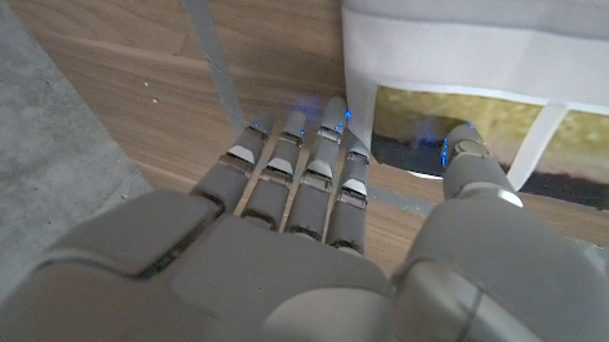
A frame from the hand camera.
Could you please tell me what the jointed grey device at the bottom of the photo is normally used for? Grasping and handling objects
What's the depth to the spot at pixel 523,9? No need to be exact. 10 cm
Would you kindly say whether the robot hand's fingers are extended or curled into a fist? Extended
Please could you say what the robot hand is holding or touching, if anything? It doesn't appear to be gripping anything, though its thumb and a fingertip are at or near the white item with the yellowish and dark panel.
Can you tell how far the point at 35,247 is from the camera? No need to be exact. 34 cm
